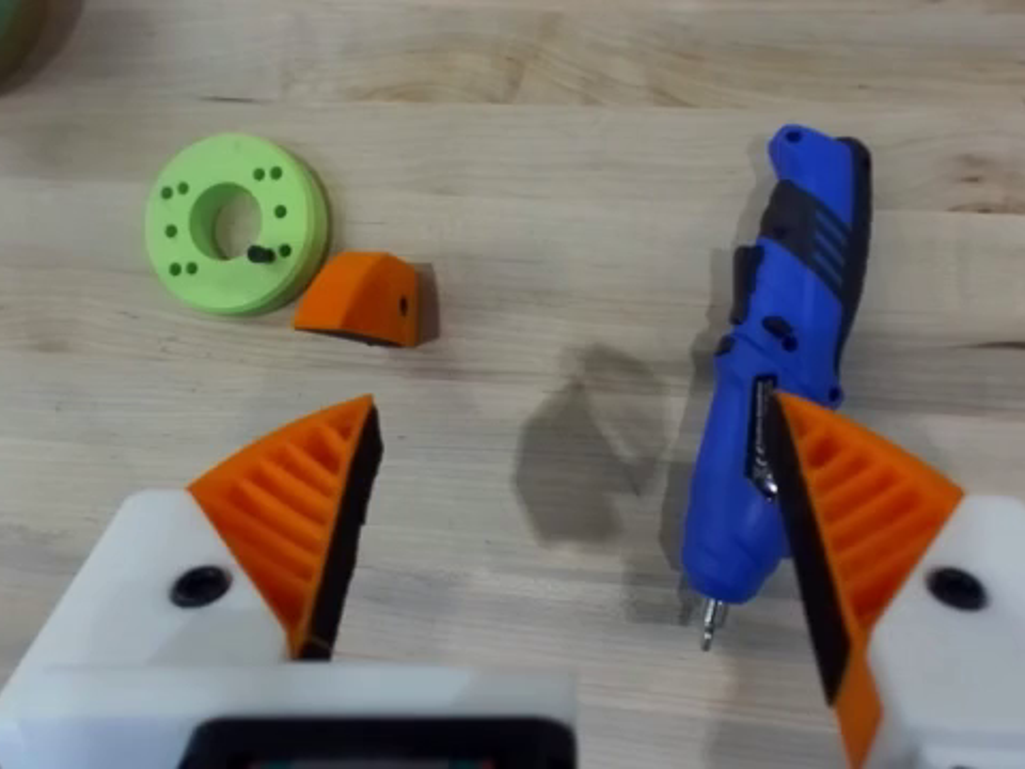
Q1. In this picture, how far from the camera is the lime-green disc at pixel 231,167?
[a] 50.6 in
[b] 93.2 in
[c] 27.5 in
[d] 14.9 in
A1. [d]

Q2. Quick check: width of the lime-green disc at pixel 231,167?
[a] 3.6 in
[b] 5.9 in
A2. [a]

